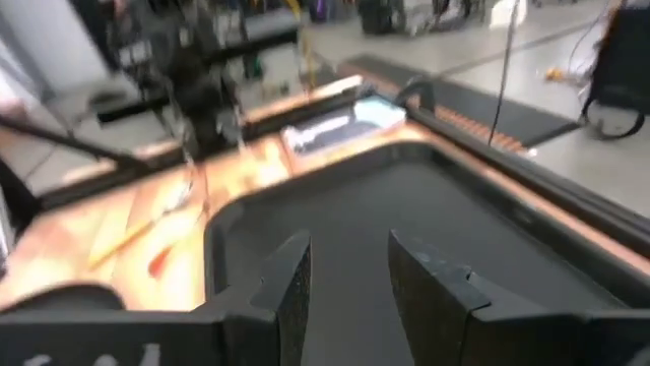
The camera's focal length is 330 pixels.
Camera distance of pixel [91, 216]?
58.3 cm.
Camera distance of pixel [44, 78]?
429.8 cm.
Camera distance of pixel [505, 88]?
259.4 cm.
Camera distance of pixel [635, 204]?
139.9 cm.
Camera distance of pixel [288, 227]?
44.3 cm.
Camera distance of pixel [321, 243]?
40.4 cm.
